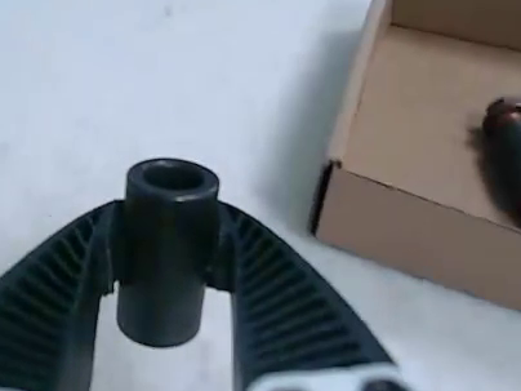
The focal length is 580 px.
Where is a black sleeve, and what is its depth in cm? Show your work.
Pixel: (168, 250)
Endpoints: (152, 346), (177, 159)
Size in pixels = √((177 - 152)² + (346 - 159)²) = 189 px
True size ≈ 4.2 cm
Depth = focal length × true size / size in pixels = 580 × 4.2 / 189 = 12.9 cm
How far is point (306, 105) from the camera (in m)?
0.276
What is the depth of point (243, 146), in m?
0.257
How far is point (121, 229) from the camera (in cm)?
12.6
